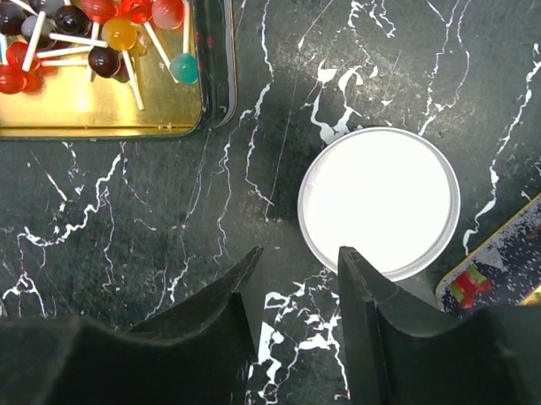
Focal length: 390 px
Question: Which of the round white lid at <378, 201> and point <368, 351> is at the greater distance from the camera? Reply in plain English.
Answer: The round white lid at <378, 201> sits farther back.

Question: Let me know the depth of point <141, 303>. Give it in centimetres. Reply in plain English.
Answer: I'd estimate 24.1 cm.

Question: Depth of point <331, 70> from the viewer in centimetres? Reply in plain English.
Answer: Close to 19.3 cm.

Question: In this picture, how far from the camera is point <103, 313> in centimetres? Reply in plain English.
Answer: Estimated at 24.5 cm.

